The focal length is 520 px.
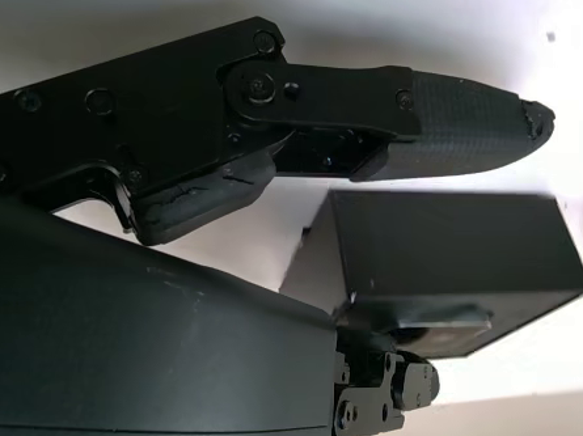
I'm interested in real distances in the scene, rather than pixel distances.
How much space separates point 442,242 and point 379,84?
85mm

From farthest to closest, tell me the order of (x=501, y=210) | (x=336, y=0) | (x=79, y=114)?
(x=501, y=210) > (x=336, y=0) > (x=79, y=114)

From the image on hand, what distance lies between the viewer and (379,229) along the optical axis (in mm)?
161

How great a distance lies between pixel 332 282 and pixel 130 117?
0.10 m

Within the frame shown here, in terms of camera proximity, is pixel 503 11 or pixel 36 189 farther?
pixel 503 11

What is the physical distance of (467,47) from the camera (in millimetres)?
125

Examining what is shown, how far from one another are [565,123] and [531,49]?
0.04 meters

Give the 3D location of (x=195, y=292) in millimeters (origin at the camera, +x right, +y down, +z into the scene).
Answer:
(-13, 10, 73)

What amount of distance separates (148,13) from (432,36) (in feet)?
0.22

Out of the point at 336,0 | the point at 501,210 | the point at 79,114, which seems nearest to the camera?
the point at 79,114

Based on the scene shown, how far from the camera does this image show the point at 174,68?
0.08 m

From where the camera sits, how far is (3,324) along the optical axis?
0.180 ft

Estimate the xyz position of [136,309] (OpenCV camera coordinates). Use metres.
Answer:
(-0.020, 0.011, 0.066)

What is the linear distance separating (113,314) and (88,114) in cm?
3.1

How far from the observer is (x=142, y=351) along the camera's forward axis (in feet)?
0.22

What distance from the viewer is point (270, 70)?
0.09m

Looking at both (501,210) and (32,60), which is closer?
(32,60)

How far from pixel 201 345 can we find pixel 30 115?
0.134 ft

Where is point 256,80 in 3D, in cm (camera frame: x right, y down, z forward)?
(-0.6, -2.3, 8.4)

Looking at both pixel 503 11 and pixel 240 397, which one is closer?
pixel 240 397

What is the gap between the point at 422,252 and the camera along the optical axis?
0.16 metres

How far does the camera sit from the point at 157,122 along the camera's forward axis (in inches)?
3.14

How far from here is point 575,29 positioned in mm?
122
